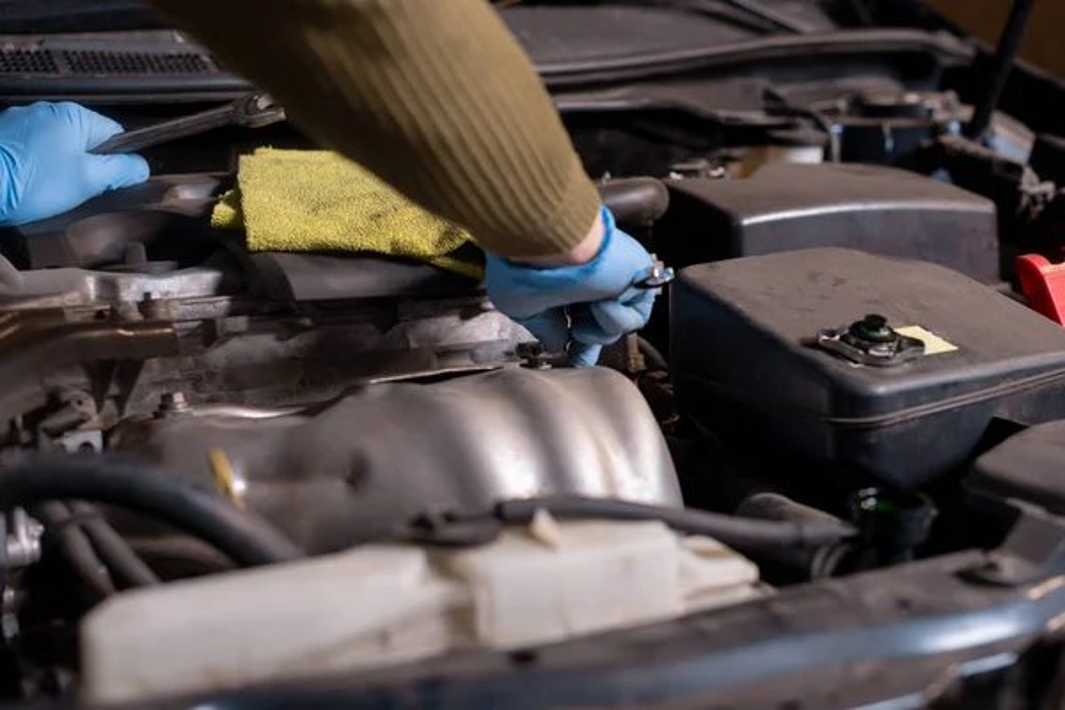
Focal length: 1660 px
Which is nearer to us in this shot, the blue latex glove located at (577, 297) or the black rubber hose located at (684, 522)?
black rubber hose

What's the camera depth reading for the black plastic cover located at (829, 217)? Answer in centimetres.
137

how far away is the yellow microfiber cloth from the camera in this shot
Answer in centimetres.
123

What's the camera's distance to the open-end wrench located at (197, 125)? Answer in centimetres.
145

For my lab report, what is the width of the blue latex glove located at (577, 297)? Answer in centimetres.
11

